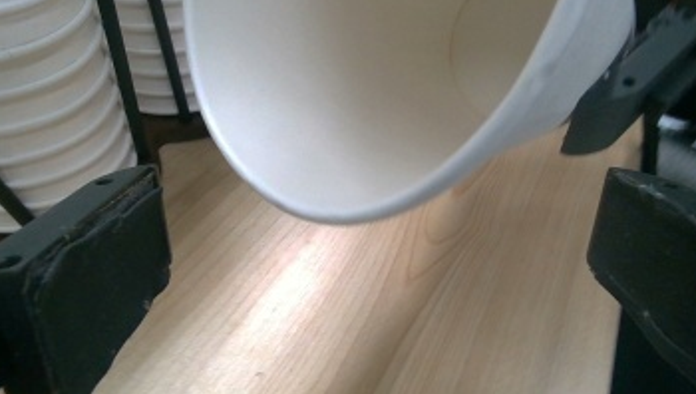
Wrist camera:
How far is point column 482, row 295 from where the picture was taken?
220 millimetres
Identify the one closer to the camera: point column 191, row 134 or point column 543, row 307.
point column 543, row 307
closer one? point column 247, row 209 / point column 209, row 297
point column 209, row 297
